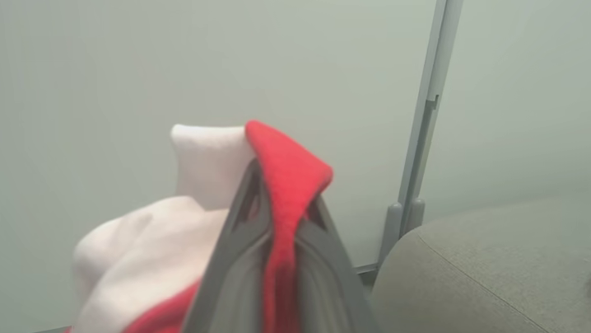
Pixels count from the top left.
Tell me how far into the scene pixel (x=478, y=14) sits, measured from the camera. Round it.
89 cm
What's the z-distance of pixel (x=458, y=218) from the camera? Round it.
71 cm
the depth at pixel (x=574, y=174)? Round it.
131 cm
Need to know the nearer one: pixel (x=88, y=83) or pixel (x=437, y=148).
Pixel (x=88, y=83)
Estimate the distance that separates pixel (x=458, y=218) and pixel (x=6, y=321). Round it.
79 cm
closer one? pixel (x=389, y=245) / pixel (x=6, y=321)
Pixel (x=6, y=321)
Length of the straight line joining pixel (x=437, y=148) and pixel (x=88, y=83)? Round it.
78 cm
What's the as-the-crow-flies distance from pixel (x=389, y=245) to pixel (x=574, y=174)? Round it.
75 cm
